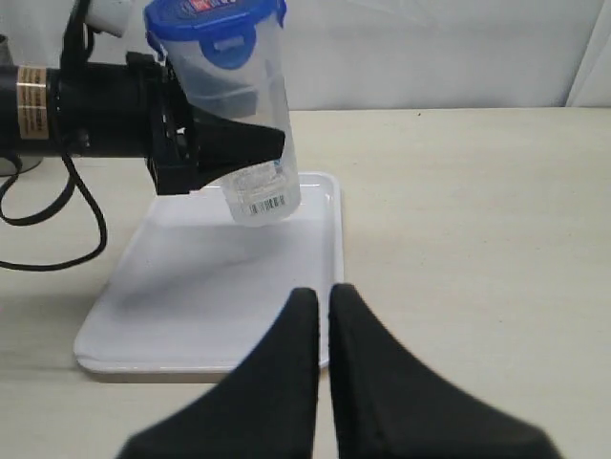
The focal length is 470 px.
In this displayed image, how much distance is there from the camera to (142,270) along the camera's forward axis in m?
0.42

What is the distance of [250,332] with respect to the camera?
358mm

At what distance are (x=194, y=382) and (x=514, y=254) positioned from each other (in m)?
0.29

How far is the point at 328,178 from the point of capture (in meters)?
0.52

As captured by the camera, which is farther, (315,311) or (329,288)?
(329,288)

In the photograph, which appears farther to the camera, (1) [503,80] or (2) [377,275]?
(1) [503,80]

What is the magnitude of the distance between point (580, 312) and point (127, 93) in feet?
1.18

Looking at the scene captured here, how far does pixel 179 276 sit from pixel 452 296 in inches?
9.07

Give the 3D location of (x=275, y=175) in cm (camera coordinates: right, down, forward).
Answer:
(-2.1, -2.7, 34.4)

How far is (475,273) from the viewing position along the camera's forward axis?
0.40 m

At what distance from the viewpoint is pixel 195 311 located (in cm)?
37.9

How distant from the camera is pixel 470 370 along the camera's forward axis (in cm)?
32.4

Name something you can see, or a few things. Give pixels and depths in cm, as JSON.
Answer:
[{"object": "container", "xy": [263, 120], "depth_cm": 30.2}, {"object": "plain light wall", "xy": [430, 48], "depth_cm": 62.6}]

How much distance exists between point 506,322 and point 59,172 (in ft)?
1.69

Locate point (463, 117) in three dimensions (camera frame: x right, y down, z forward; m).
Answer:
(0.223, -0.133, 0.663)

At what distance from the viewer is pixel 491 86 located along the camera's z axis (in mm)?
657

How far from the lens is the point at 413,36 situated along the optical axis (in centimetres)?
61.8

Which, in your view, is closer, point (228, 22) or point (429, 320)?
point (228, 22)
